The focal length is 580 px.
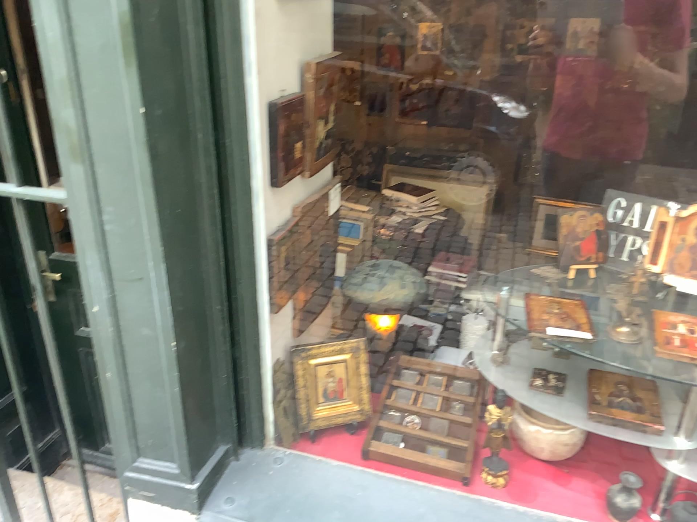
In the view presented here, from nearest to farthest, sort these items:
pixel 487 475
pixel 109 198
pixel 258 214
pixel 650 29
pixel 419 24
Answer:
pixel 650 29 < pixel 419 24 < pixel 109 198 < pixel 258 214 < pixel 487 475

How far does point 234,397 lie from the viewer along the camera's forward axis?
1354 mm

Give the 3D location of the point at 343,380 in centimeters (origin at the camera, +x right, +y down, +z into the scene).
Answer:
(0, 31, 151)

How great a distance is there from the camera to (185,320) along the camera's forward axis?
115 centimetres

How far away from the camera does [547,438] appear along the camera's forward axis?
1376 mm

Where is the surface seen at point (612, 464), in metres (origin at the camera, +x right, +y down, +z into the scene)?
(0.65, 0.49, 1.39)

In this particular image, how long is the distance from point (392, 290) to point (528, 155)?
0.57m

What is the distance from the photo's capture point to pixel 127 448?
1.26m

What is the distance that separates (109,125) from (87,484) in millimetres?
1011

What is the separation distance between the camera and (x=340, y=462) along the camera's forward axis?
4.57 ft

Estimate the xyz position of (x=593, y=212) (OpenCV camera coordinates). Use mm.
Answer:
(429, -84, 992)

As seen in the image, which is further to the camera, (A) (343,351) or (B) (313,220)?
(A) (343,351)

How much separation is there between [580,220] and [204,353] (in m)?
0.80

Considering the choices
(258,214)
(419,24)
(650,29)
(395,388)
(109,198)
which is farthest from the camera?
(395,388)

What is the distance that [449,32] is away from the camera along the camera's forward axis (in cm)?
94

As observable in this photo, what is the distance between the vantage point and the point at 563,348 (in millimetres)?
1270

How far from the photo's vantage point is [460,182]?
1035 mm

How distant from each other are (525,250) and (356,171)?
342mm

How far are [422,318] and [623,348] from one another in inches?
16.6

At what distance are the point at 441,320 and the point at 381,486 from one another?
1.42 feet

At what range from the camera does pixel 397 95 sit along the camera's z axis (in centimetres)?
101

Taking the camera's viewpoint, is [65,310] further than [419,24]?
Yes

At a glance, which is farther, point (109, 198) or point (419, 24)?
point (109, 198)
